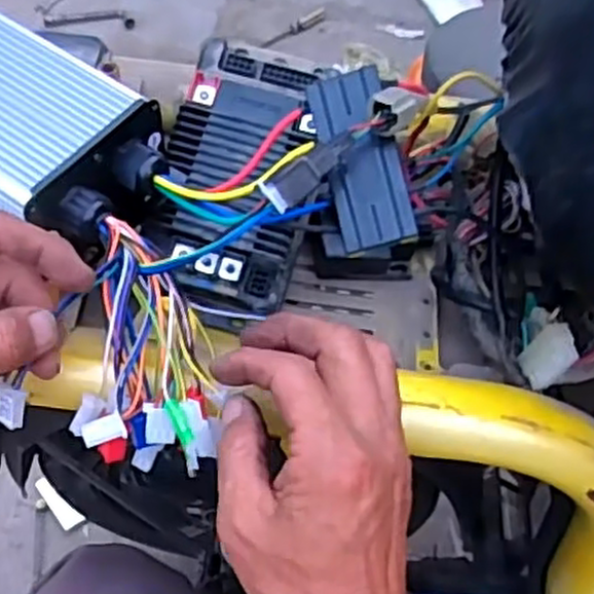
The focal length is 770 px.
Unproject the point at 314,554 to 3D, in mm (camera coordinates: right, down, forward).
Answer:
(7, 105, 307)

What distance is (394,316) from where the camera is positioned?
0.49m

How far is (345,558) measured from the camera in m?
0.31

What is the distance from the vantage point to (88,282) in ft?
1.12

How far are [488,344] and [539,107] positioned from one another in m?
0.14

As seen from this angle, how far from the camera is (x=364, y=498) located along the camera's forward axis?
30.8 centimetres

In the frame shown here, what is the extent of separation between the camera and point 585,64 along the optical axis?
326mm

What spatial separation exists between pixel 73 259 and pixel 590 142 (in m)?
0.21

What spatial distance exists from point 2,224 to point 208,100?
17.6cm

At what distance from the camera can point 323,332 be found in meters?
0.35

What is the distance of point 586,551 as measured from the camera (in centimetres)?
49.1

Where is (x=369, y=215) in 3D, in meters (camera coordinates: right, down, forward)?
(0.033, -0.038, 0.379)

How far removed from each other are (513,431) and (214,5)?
1282 mm

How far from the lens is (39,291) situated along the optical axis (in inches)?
13.82

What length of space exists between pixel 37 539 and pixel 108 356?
64.7cm

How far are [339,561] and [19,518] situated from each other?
719 mm

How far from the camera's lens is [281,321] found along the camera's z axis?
0.36 metres

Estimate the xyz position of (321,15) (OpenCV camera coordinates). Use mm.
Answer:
(39, -511, 1491)
